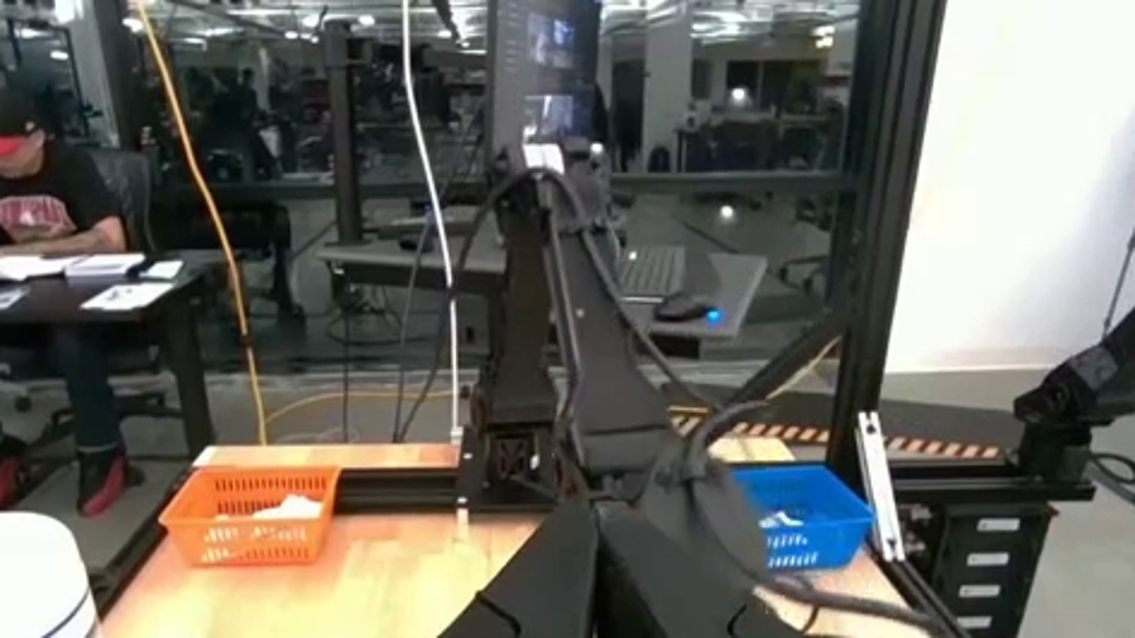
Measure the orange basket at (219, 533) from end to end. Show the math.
Actual size ≈ 16.5 cm
Edge pixels: (161, 515), (332, 515)
Size in the image = 332 − 161 = 171 px
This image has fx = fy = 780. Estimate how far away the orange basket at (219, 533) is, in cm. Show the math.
Depth = focal length × actual size ÷ size in the image = 780 × 16.5 ÷ 171 = 75.3 cm
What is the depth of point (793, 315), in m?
3.536
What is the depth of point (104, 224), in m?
2.308
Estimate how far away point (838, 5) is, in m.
3.097
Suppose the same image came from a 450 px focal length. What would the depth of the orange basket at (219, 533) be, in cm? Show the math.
Depth = focal length × actual size ÷ size in the image = 450 × 16.5 ÷ 171 = 43.4 cm
